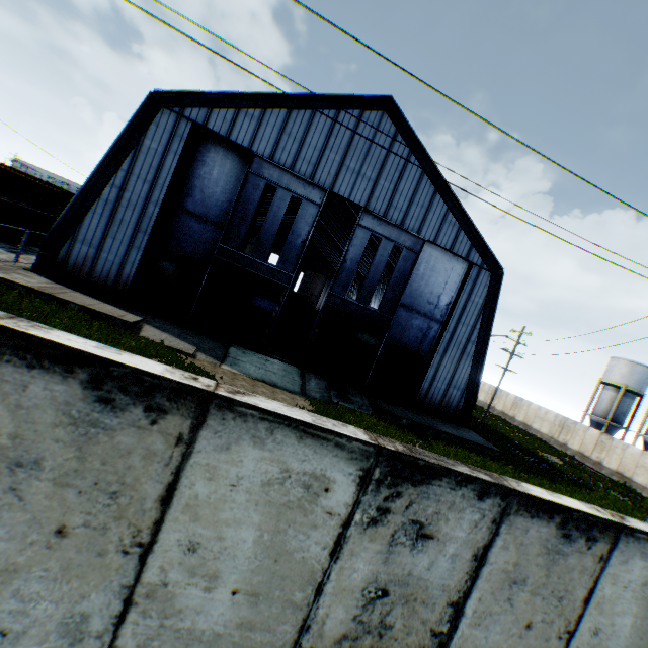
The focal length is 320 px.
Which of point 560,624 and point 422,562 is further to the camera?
point 560,624

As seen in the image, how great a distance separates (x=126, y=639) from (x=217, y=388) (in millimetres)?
1740

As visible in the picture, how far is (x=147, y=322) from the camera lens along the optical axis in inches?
652

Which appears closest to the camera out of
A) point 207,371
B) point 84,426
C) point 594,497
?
point 84,426

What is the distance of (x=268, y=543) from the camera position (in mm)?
2225

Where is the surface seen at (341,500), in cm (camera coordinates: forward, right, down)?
(229, 13, 125)

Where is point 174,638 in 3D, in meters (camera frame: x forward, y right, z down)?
(2.18, -1.00, 2.11)

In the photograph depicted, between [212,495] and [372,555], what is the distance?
4.17 feet

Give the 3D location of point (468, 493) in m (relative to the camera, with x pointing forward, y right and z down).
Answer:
(2.50, 1.11, 1.31)

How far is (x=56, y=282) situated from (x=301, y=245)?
12.8 meters

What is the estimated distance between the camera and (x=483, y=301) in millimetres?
22250

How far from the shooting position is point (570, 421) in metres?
35.7

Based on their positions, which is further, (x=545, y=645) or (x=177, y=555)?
(x=545, y=645)

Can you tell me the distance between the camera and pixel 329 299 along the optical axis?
65.5 ft

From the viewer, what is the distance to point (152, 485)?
2.03 m

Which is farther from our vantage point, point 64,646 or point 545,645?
point 545,645

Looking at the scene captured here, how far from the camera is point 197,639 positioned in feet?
7.25

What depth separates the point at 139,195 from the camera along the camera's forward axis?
17.4 meters

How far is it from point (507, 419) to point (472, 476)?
48.3 m

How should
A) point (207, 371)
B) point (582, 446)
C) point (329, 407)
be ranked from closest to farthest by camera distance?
point (207, 371) < point (329, 407) < point (582, 446)

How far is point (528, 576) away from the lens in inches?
107

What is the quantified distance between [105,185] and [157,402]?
19.8 m

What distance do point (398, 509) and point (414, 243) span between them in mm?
20012
